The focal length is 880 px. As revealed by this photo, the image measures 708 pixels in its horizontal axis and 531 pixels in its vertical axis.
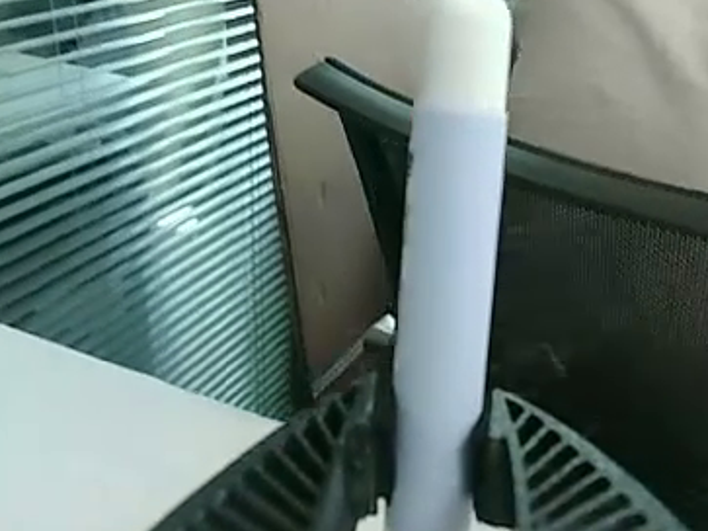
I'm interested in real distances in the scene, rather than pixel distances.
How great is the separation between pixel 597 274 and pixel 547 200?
0.062m

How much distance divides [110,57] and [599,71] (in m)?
0.649

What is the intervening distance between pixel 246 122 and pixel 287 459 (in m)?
1.213

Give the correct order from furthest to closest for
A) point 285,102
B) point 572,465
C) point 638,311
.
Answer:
1. point 285,102
2. point 638,311
3. point 572,465

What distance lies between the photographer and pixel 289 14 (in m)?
1.116

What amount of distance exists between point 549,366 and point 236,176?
77.2 cm

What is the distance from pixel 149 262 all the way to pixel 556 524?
45.04 inches

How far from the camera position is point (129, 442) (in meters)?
0.524

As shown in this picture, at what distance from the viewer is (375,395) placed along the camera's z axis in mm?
129

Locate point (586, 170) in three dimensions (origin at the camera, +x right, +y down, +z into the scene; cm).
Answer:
(13.2, -5.4, 49.2)

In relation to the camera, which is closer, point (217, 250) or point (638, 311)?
point (638, 311)

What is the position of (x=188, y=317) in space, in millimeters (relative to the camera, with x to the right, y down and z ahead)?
(-234, 74, 1296)

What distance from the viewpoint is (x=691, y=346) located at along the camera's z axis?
0.551 metres

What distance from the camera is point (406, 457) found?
0.133 meters

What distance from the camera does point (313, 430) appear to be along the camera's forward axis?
4.77 inches

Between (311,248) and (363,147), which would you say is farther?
(311,248)

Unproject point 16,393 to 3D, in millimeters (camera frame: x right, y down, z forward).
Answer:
(-201, 77, 560)

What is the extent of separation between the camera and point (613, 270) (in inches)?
21.34

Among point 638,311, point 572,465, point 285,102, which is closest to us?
point 572,465

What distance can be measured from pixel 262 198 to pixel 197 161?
158mm

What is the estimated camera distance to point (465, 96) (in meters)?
0.122

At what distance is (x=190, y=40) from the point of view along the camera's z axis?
1165 millimetres
